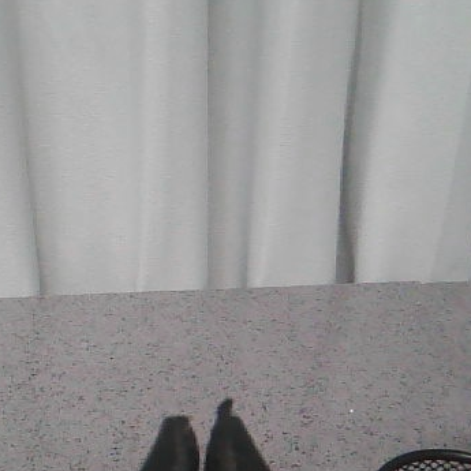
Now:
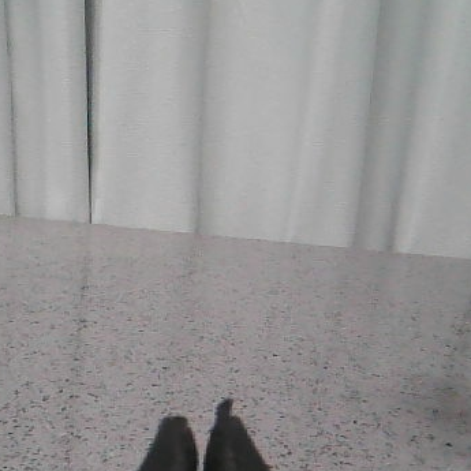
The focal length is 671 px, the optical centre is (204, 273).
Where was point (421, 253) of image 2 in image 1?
[275, 278]
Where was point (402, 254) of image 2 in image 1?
[254, 289]
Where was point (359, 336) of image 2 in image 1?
hidden
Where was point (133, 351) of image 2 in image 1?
out of view
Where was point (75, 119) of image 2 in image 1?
out of view
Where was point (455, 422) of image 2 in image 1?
out of view
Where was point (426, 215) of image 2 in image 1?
[276, 242]
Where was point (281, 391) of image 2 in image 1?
out of view
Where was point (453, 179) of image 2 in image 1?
[300, 205]
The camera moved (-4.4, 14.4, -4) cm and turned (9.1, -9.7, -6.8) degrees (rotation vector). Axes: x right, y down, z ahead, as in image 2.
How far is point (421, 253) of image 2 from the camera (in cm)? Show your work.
In image 1: (275, 278)
Lens distortion: small
Corrected for the turn = (275, 278) rotated by (-9.1, 9.7, 6.8) degrees = (387, 403)
Disparity in y = 403 − 253 = 150 px
Pixels from centre = 403 − 273 = 130 px
Depth = (focal length × move down − pixels from centre × move ahead) ÷ disparity = (671 × 14.4 − 130 × (-4)) ÷ 150 = (9662.4 − (-520)) ÷ 150 = 10182.4 ÷ 150 = 67.9 cm
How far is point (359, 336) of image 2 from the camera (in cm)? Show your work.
In image 1: hidden, so can't triangulate
Estimated depth ≈ 45.5 cm
